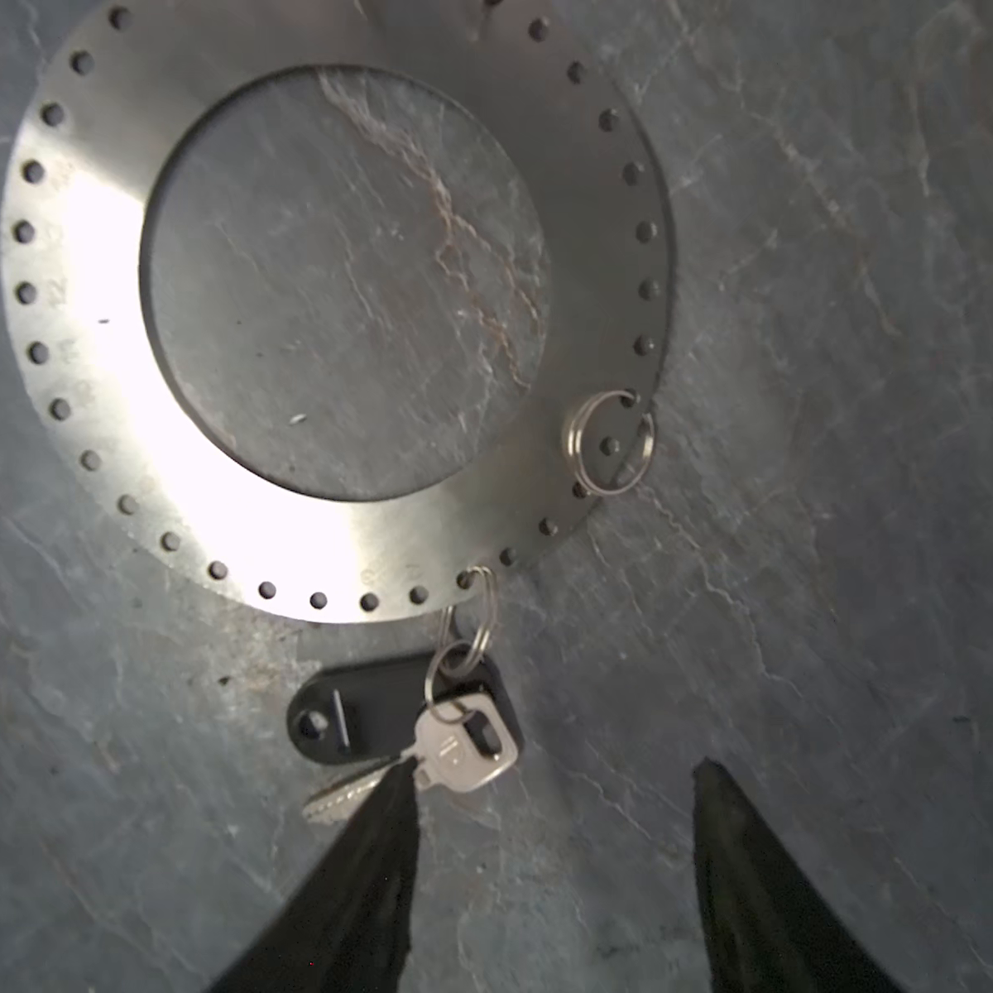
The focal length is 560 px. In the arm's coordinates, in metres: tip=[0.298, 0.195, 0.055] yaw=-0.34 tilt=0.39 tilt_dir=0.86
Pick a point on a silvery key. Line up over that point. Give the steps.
Silvery key: pixel (465, 748)
Spot straight below the gripper: (526, 683)
Error right in the image: about -0.015 m
Error up in the image: about -0.015 m
Image right, in the arm's axes = (cos(yaw), sin(yaw)) = (cos(-0.34), sin(-0.34)) = (0.943, -0.333)
Image up, in the arm's axes = (-sin(yaw), cos(yaw)) = (0.333, 0.943)
Move = error right * image right + error up * image up = -0.015 * (0.943, -0.333) + (-0.015) * (0.333, 0.943) = (-0.019, -0.009) m
New position = tip + move = (0.298, 0.195) + (-0.019, -0.009) = (0.279, 0.186) m
Distance to move = sqrt((-0.019)^2 + (-0.009)^2) = 0.021 m
Lined up before moving (within 0.02 m)? 0.021 >= 0.02, so no
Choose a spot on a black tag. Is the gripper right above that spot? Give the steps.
Black tag: pixel (352, 714)
Spot straight below the gripper: (526, 683)
Error right in the image: about -0.042 m
Error up in the image: about -0.005 m
Image right, in the arm's axes = (cos(yaw), sin(yaw)) = (cos(-0.34), sin(-0.34)) = (0.943, -0.333)
Image up, in the arm's axes = (-sin(yaw), cos(yaw)) = (0.333, 0.943)
Move = error right * image right + error up * image up = -0.042 * (0.943, -0.333) + (-0.005) * (0.333, 0.943) = (-0.041, 0.009) m
New position = tip + move = (0.298, 0.195) + (-0.041, 0.009) = (0.257, 0.204) m
Distance to move = sqrt((-0.041)^2 + 0.009^2) = 0.042 m
Lined up (within 0.02 m)? 0.042 >= 0.02, so no
